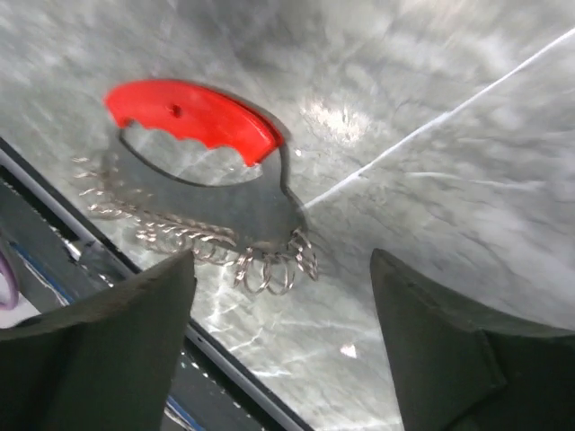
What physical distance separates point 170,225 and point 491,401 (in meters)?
0.20

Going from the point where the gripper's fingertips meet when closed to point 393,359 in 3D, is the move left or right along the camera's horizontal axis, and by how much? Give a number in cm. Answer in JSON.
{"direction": "right", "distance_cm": 3.8}

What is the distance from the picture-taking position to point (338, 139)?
6.05 inches

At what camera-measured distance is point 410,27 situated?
127 mm

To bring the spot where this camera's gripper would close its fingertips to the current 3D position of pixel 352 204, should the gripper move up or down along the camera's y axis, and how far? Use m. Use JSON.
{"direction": "up", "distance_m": 0.023}

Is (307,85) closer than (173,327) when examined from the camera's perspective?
No

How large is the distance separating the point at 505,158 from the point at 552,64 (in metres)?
0.03

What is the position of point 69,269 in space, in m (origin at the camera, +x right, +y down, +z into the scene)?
(-0.191, 0.048, 0.298)

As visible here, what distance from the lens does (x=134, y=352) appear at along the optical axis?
0.09 meters

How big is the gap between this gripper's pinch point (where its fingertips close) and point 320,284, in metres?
0.04

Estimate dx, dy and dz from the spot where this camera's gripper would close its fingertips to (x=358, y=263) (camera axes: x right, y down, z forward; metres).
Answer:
(0.036, 0.005, 0.020)

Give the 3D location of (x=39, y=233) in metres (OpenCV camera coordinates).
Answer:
(-0.221, 0.018, 0.303)

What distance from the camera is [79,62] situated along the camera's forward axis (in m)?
0.21

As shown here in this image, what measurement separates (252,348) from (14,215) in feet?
0.83

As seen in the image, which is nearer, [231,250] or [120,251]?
[231,250]

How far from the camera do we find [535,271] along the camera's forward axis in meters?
0.14

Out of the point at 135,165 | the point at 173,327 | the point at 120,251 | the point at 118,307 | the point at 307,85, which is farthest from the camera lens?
the point at 120,251

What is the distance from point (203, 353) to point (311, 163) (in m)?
0.17

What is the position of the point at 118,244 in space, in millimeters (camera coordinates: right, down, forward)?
(-128, 23, 256)

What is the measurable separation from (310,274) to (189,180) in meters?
0.09

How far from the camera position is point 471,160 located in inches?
5.21

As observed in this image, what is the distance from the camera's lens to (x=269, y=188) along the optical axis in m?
0.18

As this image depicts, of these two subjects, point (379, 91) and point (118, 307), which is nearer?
point (118, 307)

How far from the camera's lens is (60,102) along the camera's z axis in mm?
233

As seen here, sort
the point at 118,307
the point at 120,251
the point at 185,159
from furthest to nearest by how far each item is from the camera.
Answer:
1. the point at 120,251
2. the point at 185,159
3. the point at 118,307

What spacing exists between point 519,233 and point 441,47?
2.95 inches

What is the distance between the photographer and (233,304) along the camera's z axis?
8.65 inches
